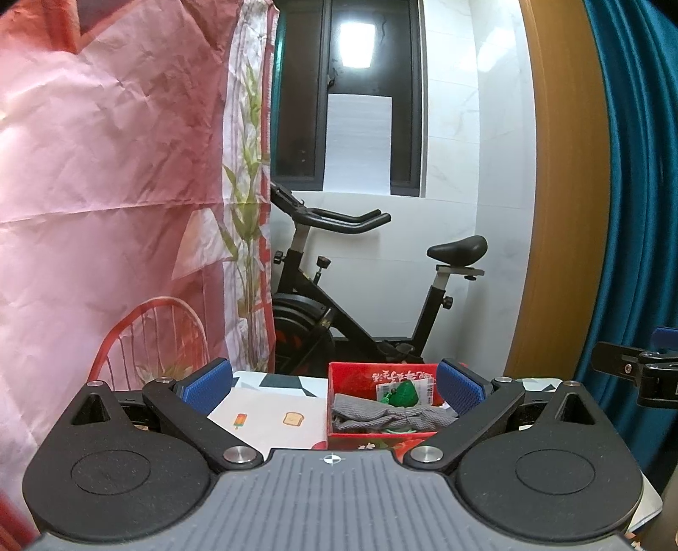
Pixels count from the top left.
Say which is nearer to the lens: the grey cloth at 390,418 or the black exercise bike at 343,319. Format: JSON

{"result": "grey cloth"}

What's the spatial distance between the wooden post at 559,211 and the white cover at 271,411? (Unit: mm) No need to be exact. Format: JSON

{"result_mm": 1000}

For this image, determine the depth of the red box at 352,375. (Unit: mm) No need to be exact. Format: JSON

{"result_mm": 654}

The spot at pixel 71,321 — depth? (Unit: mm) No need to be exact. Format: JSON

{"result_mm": 259}

